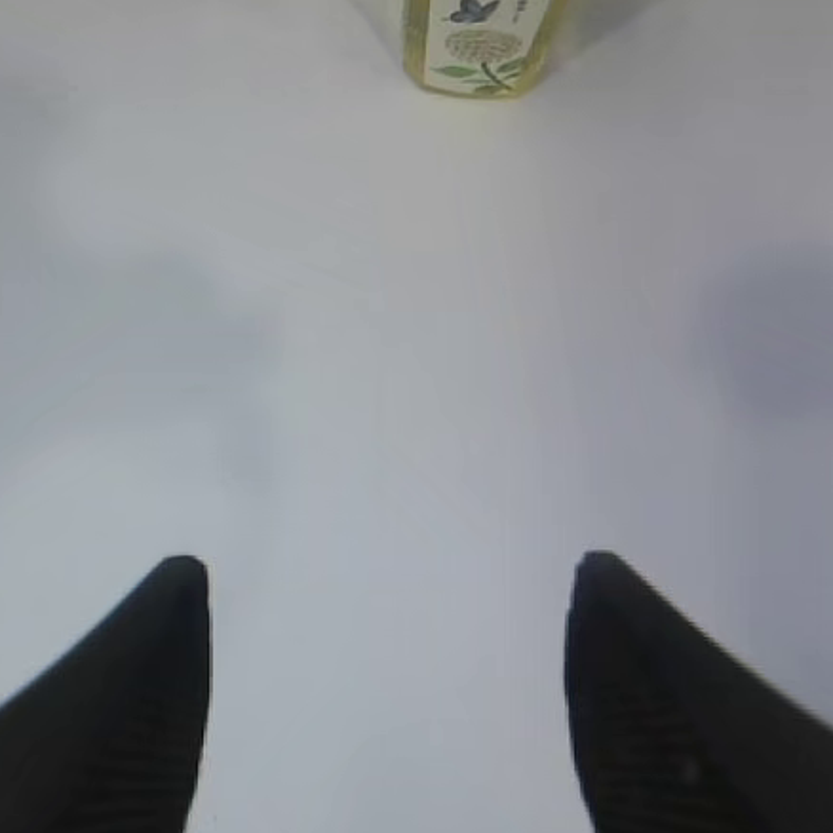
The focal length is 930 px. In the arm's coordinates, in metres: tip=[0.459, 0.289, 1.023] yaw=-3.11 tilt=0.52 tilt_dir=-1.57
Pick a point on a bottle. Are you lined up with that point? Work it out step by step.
Bottle: pixel (485, 4)
Spot straight below the gripper: (363, 551)
Offset right in the image: about 0.039 m
Offset up in the image: about 0.191 m
Image right, in the arm's axes = (cos(yaw), sin(yaw)) = (cos(-3.11), sin(-3.11)) = (-1.000, -0.032)
Image up, in the arm's axes = (-sin(yaw), cos(yaw)) = (0.032, -1.000)
Move = offset right * image right + offset up * image up = 0.039 * (-1.000, -0.032) + 0.191 * (0.032, -1.000) = (-0.033, -0.192) m
Target = tip + move = (0.459, 0.289) + (-0.033, -0.192) = (0.426, 0.097) m
Length of the move = sqrt((-0.033)^2 + (-0.192)^2) = 0.195 m
Lined up (within 0.02 m)? 0.195 >= 0.02, so no
